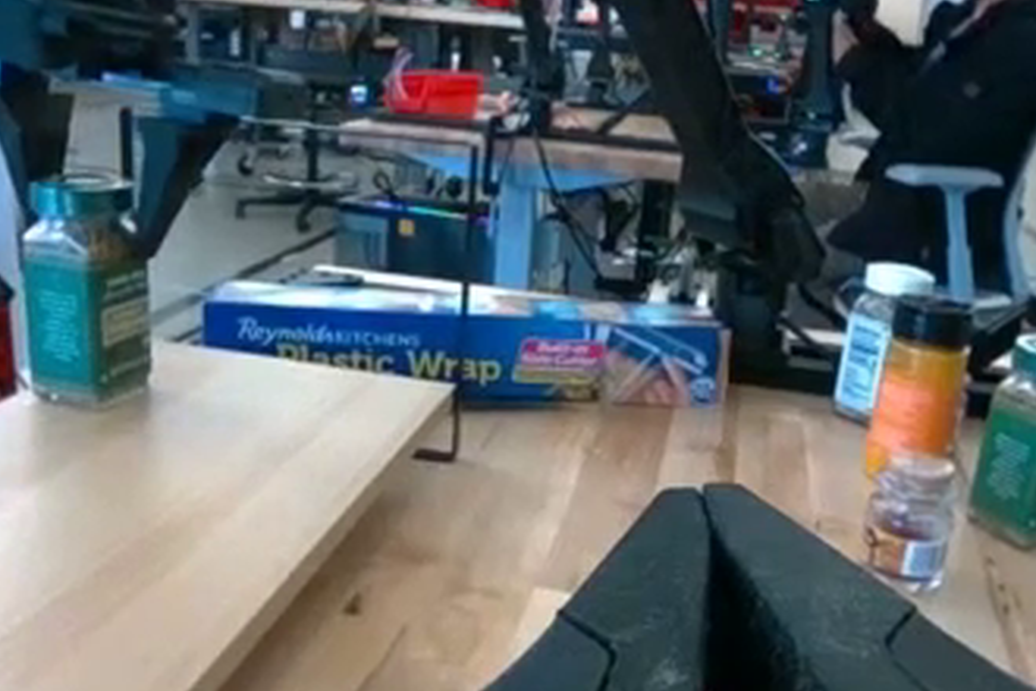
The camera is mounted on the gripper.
**Question:** If the orange-filled bottle at [921, 391] were packed so it is in the same image column as the green-capped jar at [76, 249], would that mean pushing it left?
**Answer:** yes

**Question:** Suppose you trimmed away the right half of the picture. Would most of the green-capped jar remain?
**Answer:** yes

**Question:** If you convert top-origin pixel y to y-up coordinates using y' = height - y, which has the smaller y', the orange-filled bottle at [921, 391] or the green-capped jar?
**Answer:** the orange-filled bottle

